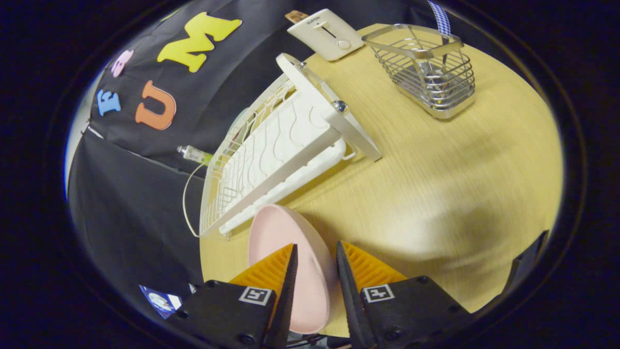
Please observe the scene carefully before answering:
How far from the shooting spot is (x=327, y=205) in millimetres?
193

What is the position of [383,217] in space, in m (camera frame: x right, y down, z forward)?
(0.068, 0.046, 0.140)

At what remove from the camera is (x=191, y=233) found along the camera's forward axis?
2.457 feet

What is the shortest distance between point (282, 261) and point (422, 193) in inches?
5.17

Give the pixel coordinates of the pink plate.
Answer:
(280, 237)

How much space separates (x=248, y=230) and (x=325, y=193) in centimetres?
20.0

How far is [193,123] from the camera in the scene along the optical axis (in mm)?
689

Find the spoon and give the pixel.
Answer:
(443,26)

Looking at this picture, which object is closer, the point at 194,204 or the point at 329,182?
the point at 329,182

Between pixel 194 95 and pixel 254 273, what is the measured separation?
86.1 centimetres

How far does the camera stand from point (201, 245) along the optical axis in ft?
2.023

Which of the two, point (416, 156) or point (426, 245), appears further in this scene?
point (416, 156)

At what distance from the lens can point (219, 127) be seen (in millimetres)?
763

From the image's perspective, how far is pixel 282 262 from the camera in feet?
0.345

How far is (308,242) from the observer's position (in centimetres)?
11.8

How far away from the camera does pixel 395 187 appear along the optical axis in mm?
144

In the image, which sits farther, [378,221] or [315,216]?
[315,216]

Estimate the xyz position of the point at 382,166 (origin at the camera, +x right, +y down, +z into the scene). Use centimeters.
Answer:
(7.4, -1.0, 16.2)

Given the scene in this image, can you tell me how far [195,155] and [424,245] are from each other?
73.4 centimetres

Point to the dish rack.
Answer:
(275,154)
